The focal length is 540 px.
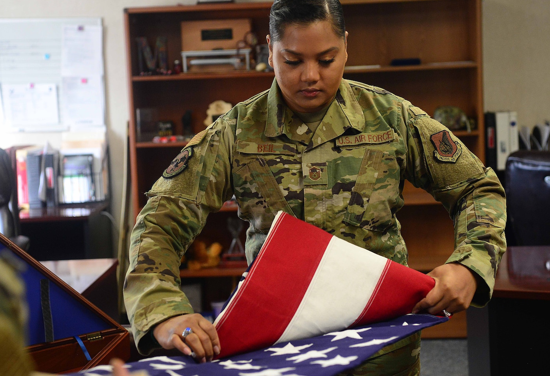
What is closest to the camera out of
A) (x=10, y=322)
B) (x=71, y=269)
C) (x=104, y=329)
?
(x=10, y=322)

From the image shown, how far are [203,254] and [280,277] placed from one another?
99.9 inches

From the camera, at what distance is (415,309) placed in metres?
1.03

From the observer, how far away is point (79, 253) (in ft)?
10.9

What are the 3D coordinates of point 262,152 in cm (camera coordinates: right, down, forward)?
(-3, -8, 126)

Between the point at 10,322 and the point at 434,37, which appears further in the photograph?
the point at 434,37

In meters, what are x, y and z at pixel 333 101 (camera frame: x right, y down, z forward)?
(0.14, -0.21, 1.31)

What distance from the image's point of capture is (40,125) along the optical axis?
3739mm

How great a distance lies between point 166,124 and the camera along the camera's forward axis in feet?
11.6

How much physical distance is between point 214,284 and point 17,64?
203 centimetres

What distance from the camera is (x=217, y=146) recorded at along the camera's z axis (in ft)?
4.10

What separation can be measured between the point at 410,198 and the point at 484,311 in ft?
5.34

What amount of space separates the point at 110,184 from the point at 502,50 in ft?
9.25

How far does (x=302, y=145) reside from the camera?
1277 millimetres

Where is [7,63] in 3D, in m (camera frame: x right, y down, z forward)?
(-1.84, -0.85, 3.70)

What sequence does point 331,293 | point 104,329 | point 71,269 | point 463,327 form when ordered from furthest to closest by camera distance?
point 463,327 → point 71,269 → point 104,329 → point 331,293

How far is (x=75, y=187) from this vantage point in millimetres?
3585

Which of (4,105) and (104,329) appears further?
(4,105)

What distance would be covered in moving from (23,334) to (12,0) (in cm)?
386

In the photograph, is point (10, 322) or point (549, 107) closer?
point (10, 322)

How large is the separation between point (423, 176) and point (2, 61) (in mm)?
3390

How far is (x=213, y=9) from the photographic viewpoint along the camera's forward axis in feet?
10.9

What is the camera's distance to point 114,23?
3671 mm
